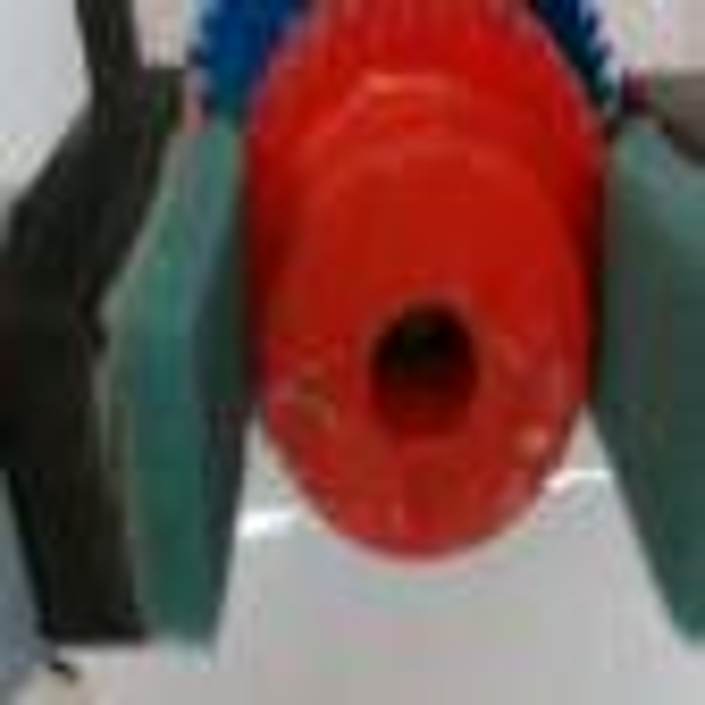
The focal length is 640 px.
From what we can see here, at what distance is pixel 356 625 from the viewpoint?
1.199 feet

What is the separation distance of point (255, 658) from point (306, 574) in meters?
0.079

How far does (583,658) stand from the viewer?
373 mm

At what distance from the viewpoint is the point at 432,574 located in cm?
35.2

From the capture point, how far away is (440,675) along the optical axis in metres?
0.377

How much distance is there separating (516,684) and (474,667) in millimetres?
34

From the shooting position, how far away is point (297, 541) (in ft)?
1.140

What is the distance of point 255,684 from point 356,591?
106mm

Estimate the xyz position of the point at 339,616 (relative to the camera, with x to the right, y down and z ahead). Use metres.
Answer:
(-0.010, 0.158, 0.364)

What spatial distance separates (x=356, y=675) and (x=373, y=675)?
11mm

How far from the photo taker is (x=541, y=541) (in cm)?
34.6

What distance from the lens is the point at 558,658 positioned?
0.373 meters

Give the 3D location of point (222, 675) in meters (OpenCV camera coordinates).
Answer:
(-0.088, 0.212, 0.386)

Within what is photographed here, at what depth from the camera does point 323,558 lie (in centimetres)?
35.0

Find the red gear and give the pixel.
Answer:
[407, 331]
